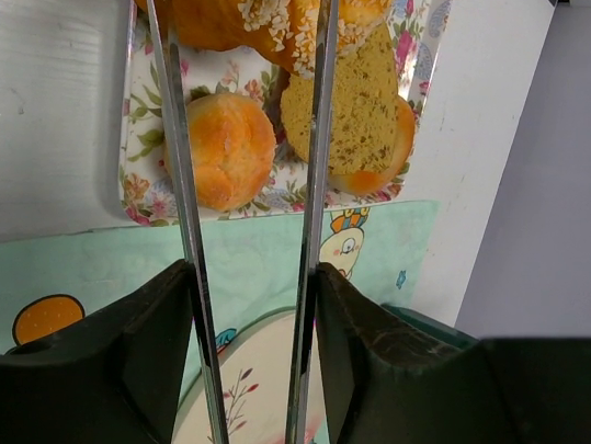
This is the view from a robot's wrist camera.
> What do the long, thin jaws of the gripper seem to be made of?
They seem to be made of shiny metal.
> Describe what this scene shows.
A gripper with two long, thin jaws reaches over a floral tray holding several pieces of bread. Below the tray is a pale green cloth with cartoon pictures, with part of a round, pale plate-like item on it. A white surface and a plain grey area are visible to the right.
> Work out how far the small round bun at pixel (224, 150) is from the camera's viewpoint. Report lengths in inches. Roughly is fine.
9 in
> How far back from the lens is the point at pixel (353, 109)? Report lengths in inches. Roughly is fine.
11 in
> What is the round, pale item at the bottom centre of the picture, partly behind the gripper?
It looks like a plate decorated with a reddish leafy sprig.
